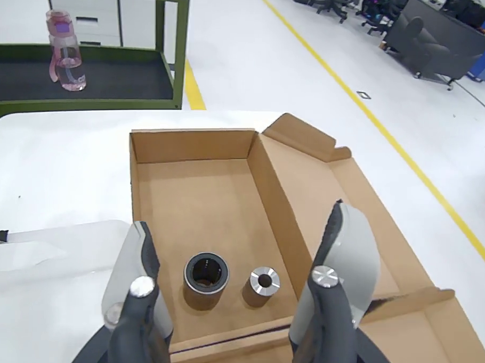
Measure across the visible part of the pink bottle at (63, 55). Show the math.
Real size ≈ 21.9 cm
Edges: (53, 10), (71, 90)
Apparent size = √((71 − 53)² + (90 − 10)²) = 82 px
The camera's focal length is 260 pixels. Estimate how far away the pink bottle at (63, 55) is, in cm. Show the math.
Depth = focal length × real size / apparent size = 260 × 21.9 / 82 = 69.4 cm
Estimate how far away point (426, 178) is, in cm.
172.0
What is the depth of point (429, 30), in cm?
266.5
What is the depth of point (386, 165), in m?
1.680
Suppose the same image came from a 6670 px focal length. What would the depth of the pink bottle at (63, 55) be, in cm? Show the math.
Depth = focal length × real size / apparent size = 6670 × 21.9 / 82 = 1781.4 cm
